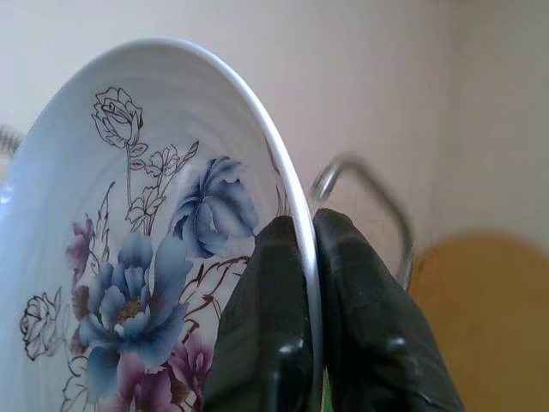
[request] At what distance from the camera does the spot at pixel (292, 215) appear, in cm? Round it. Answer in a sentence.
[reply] The distance from the camera to the spot at pixel (292, 215) is 8 cm.
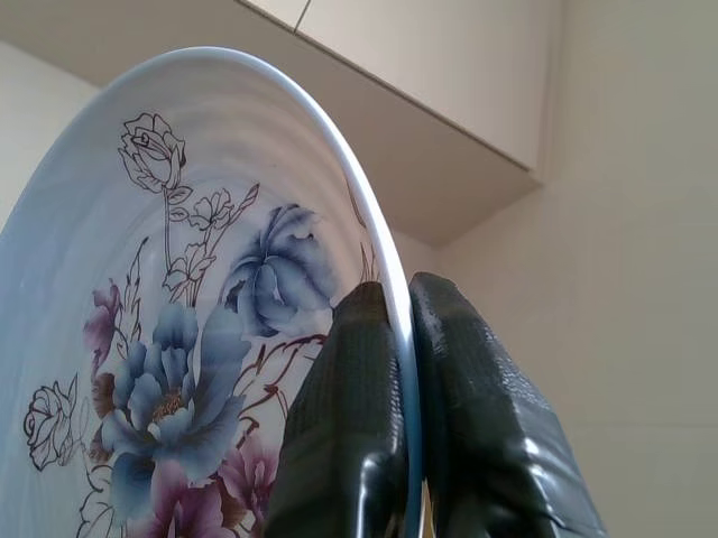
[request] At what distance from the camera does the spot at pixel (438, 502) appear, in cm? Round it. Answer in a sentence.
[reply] The distance from the camera to the spot at pixel (438, 502) is 6 cm.
